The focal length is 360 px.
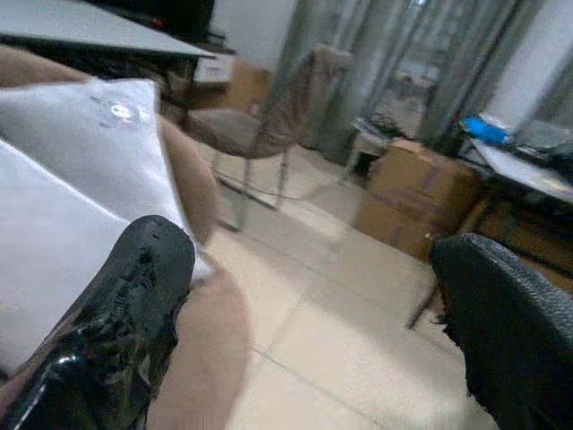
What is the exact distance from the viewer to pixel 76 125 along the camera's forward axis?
1.953 ft

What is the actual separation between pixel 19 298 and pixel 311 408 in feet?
2.77

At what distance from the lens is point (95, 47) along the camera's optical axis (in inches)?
38.80

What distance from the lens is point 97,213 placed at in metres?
0.48

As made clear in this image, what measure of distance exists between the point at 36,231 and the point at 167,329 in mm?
456

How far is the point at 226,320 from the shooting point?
2.272 feet

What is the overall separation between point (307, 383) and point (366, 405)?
7.43 inches

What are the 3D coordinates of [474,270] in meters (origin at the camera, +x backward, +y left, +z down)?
(-0.082, -0.042, 0.013)

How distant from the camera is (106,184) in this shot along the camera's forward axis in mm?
596

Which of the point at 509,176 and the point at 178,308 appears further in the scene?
the point at 509,176

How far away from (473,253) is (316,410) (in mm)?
1090

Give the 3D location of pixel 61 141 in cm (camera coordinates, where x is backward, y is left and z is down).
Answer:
(-58.2, 36.1, -11.1)

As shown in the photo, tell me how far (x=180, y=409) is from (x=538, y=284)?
22.14 inches

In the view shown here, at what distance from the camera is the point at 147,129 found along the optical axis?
2.182ft

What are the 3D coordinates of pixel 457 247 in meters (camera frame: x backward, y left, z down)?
(-0.090, -0.042, 0.009)

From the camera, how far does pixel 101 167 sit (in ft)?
1.96

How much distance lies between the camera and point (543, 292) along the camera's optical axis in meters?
0.07

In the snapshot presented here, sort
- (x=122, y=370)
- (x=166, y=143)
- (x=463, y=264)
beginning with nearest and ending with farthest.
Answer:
1. (x=122, y=370)
2. (x=463, y=264)
3. (x=166, y=143)

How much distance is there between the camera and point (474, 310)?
84mm

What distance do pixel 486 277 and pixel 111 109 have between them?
681 millimetres

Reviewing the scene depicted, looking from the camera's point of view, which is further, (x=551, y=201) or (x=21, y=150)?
(x=551, y=201)

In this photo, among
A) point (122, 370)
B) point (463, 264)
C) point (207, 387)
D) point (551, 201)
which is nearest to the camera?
point (122, 370)

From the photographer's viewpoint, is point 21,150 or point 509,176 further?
point 509,176
